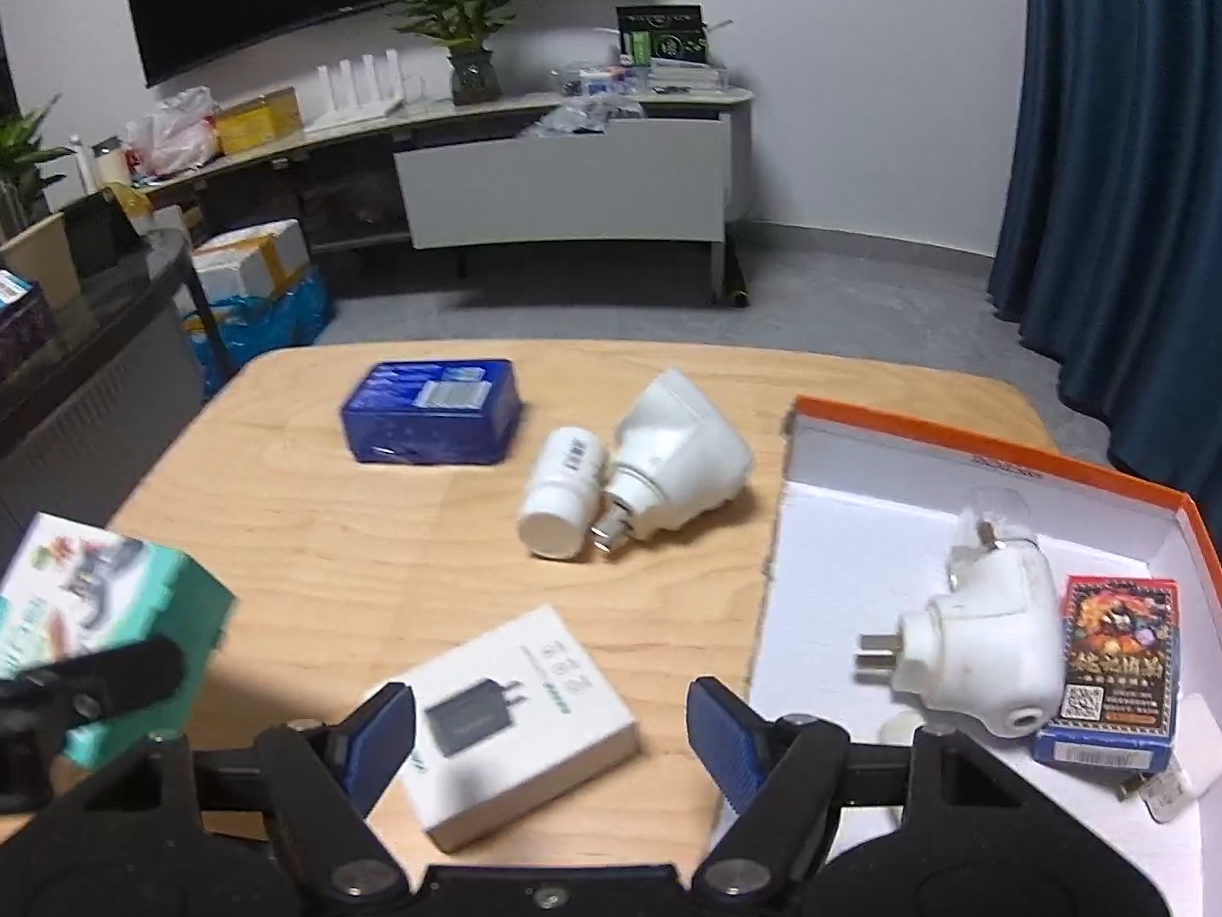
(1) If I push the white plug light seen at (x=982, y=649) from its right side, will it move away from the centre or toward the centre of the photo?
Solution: toward the centre
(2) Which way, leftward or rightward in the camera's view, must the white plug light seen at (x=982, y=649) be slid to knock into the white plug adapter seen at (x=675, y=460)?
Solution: leftward
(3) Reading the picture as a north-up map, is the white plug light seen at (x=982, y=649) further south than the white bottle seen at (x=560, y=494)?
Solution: yes
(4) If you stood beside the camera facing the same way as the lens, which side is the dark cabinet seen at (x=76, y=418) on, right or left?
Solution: left
